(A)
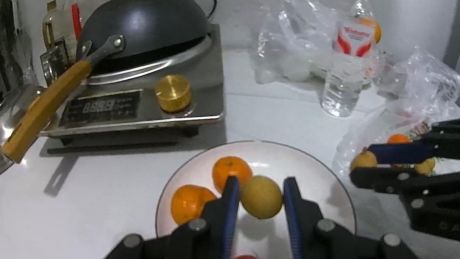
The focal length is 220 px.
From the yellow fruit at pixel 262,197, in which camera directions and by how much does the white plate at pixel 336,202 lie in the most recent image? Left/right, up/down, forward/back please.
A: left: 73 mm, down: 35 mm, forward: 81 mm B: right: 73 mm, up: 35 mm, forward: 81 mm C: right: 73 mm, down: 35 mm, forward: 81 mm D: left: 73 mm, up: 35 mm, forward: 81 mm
C
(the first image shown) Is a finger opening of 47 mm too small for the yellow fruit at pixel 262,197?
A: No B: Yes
A
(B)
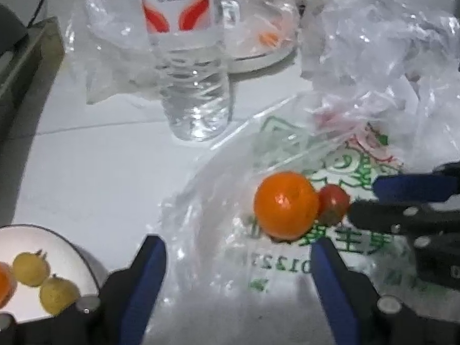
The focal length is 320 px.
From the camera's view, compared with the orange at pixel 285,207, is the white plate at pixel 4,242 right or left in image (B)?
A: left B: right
A
